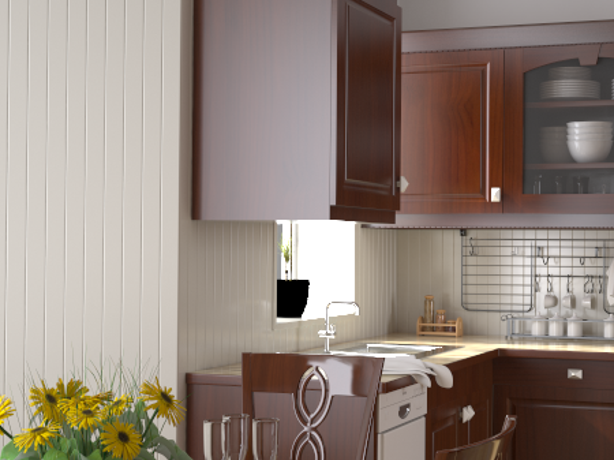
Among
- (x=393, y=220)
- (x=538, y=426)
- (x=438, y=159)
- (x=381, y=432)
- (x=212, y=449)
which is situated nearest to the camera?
(x=212, y=449)

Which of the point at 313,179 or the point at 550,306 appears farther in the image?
the point at 550,306

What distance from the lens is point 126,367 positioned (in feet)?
11.3

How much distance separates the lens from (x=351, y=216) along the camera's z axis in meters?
3.53

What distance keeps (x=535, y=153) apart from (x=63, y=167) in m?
1.88

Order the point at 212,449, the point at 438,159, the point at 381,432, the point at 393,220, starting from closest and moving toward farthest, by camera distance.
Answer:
the point at 212,449 < the point at 381,432 < the point at 393,220 < the point at 438,159

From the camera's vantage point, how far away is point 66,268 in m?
3.44

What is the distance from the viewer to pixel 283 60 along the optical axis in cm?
344

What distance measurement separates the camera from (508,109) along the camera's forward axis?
14.9 feet

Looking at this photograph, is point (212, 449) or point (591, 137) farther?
point (591, 137)

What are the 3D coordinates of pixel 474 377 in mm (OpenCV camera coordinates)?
(588, 517, 4205)

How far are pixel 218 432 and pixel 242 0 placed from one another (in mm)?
1861

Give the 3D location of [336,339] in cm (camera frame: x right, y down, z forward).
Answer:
(11, 41, 458)

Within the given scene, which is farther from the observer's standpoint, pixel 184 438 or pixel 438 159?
pixel 438 159

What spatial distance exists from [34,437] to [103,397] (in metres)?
0.14

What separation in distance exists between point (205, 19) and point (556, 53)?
1545 millimetres

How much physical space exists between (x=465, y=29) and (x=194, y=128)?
152 cm

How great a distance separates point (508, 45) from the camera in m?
4.57

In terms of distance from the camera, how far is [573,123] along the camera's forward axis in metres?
4.45

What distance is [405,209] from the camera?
4.71m

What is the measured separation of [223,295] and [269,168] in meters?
0.49

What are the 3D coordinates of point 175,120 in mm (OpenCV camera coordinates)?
(-374, -313, 3487)

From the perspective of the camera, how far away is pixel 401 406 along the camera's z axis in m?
3.49
